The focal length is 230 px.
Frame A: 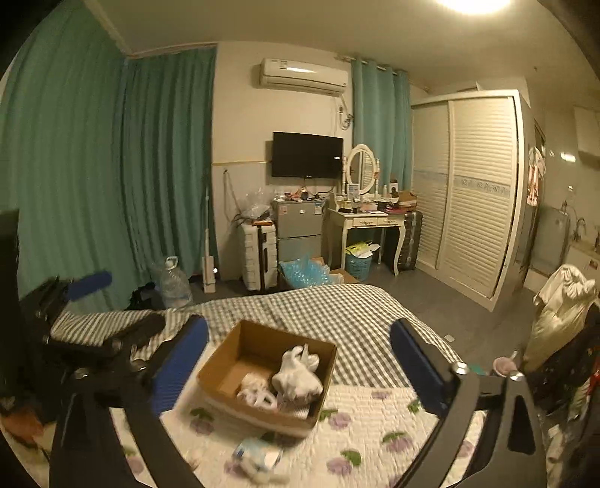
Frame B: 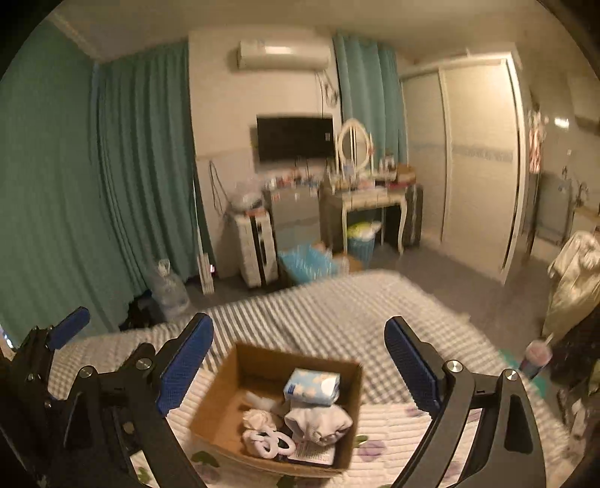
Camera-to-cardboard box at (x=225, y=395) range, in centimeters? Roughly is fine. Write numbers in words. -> Thirty-three centimetres
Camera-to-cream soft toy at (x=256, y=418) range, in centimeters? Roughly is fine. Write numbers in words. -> Thirty centimetres
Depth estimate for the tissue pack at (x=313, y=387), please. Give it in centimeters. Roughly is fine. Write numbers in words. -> Twenty-nine centimetres
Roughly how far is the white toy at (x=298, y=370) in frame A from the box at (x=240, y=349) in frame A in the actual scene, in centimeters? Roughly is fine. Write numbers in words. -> Eighteen centimetres
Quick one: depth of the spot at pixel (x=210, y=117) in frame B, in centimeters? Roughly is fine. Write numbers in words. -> One hundred sixty-three centimetres
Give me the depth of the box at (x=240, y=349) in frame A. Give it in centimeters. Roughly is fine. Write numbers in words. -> Fifty centimetres
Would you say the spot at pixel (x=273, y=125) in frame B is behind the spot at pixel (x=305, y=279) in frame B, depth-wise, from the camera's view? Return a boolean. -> True
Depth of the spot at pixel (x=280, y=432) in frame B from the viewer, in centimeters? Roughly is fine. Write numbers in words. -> Twenty-six centimetres
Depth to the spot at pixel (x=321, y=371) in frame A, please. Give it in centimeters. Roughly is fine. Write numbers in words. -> Forty-six centimetres
